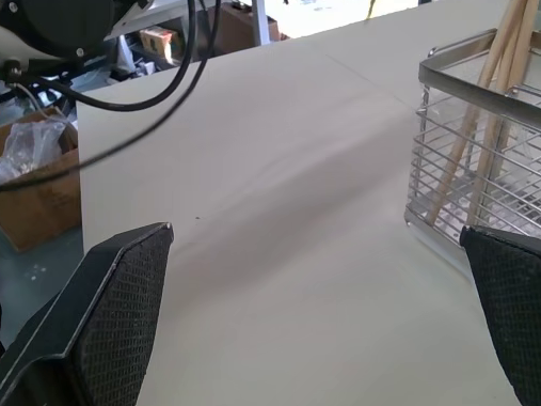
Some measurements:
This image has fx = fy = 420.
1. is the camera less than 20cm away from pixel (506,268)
Yes.
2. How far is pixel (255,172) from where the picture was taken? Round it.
43cm.
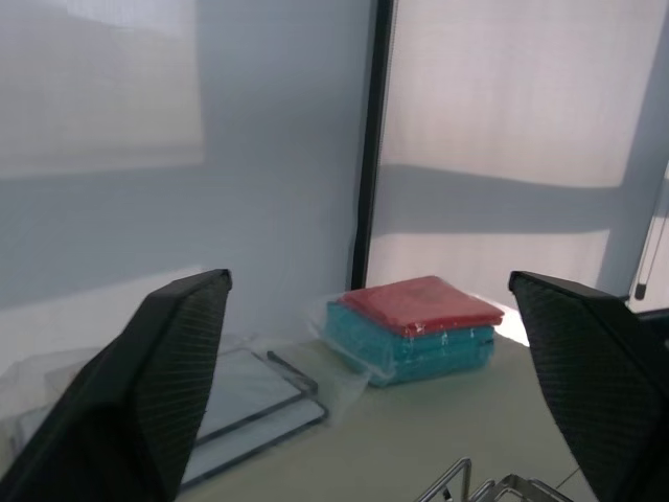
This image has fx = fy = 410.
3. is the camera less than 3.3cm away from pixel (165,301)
No.
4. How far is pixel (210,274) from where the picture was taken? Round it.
10cm.
